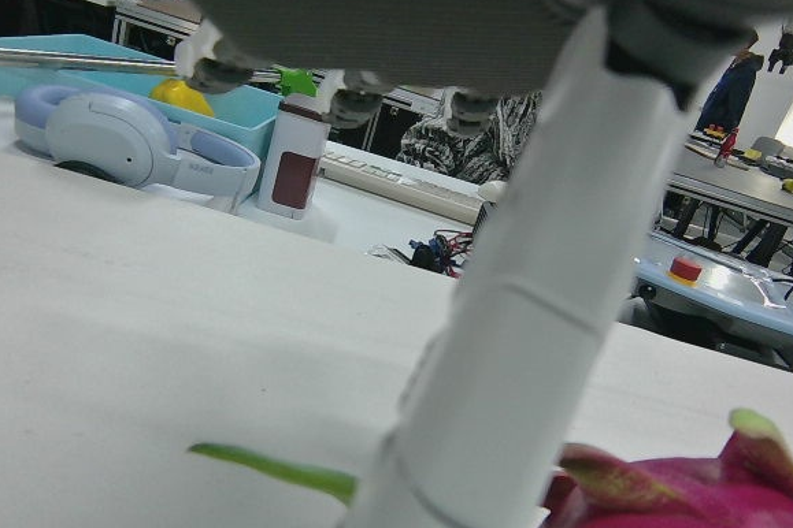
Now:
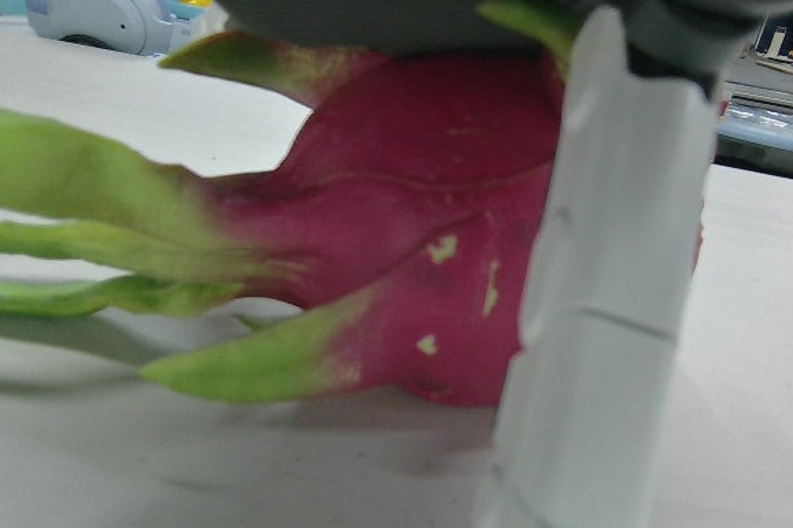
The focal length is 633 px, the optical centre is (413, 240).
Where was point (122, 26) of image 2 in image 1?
[129, 159]
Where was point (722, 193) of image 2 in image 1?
[716, 398]
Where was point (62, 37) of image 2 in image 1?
[59, 162]
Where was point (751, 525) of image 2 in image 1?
out of view
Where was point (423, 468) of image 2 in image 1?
out of view
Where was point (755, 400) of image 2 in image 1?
out of view
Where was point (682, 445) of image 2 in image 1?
out of view
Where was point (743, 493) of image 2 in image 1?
out of view
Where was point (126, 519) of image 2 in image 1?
out of view
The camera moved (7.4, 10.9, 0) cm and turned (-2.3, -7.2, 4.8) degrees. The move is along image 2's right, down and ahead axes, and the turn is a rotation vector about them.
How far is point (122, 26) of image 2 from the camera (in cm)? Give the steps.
Same point in image 1: (129, 159)
Lens distortion: small
Without the rotation = (129, 159) rotated by (2.3, 7.2, -4.8) degrees = (212, 157)
Parallax in y = 157 − 26 = 131 px
Pixels from centre = 157 − 240 = -83 px
Depth = (focal length × move down − pixels from centre × move ahead) / parallax = (633 × 10.9 − (-83) × 0) / 131 = (6899.7 − 0) / 131 = 6899.7 / 131 = 52.7 cm
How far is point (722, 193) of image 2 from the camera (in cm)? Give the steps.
Same point in image 1: (716, 398)
Lens distortion: small
Without the rotation = (716, 398) rotated by (2.3, 7.2, -4.8) degrees = (830, 351)
Parallax in y = 351 − 193 = 158 px
Pixels from centre = 351 − 240 = 111 px
Depth = (focal length × move down − pixels from centre × move ahead) / parallax = (633 × 10.9 − 111 × 0) / 158 = (6899.7 − 0) / 158 = 6899.7 / 158 = 43.7 cm
